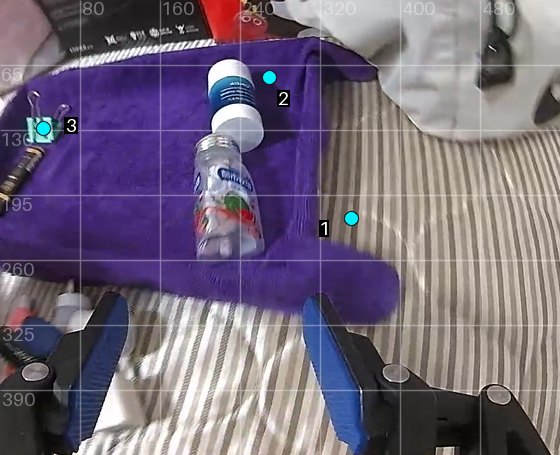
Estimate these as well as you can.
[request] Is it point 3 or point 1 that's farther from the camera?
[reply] Point 3
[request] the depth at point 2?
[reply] 287 mm
